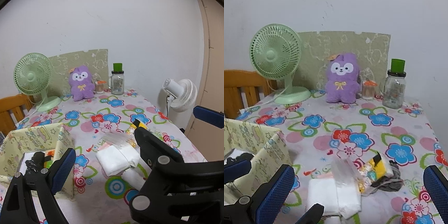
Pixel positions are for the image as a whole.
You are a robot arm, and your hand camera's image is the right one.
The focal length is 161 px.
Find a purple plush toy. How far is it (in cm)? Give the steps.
Location: (342, 77)
Opposite edges: (327, 78), (357, 78)
Span in the image = 357 - 327 = 30 px
Actual span: about 12.1 cm
Depth = focal length * actual span / span in the image = 161 * 12.1 / 30 = 64.9 cm
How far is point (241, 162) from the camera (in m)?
0.129
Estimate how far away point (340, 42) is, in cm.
64.7
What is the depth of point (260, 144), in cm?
30.1
